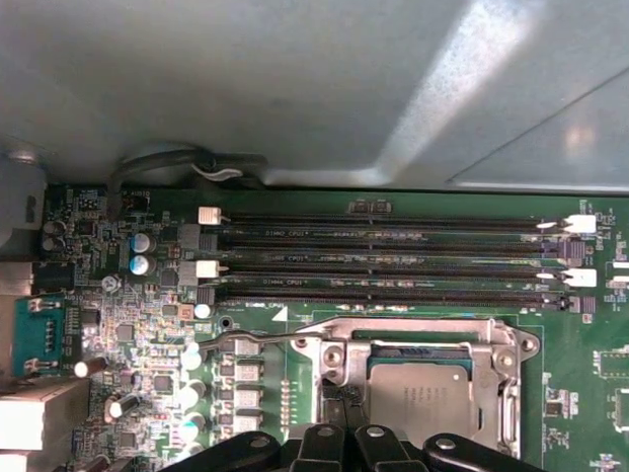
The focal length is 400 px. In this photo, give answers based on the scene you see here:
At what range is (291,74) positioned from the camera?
0.08 m

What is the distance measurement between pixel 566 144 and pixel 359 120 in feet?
0.18

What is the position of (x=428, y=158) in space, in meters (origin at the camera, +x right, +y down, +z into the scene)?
(0.035, -0.024, 0.123)

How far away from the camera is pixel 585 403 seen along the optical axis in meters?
0.16

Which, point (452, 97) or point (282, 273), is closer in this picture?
point (452, 97)

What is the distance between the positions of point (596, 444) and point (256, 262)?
0.16m

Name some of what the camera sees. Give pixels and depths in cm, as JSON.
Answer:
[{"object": "thin locking lever rod", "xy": [256, 340], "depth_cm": 16.2}]

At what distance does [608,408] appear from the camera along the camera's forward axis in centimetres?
16.4

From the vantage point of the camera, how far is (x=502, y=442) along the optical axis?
158 millimetres

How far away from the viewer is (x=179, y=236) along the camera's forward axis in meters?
0.17

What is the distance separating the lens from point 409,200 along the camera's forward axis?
0.555 ft

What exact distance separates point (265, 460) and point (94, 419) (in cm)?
10.9

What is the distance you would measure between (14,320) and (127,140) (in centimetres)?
9.6

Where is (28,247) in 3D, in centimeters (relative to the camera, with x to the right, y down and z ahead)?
(-11.6, 0.5, 16.0)

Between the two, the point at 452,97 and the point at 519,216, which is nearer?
the point at 452,97

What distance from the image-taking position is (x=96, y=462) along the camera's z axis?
160 mm

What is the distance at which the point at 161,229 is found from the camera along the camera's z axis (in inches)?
6.72

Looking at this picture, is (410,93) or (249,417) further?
(249,417)
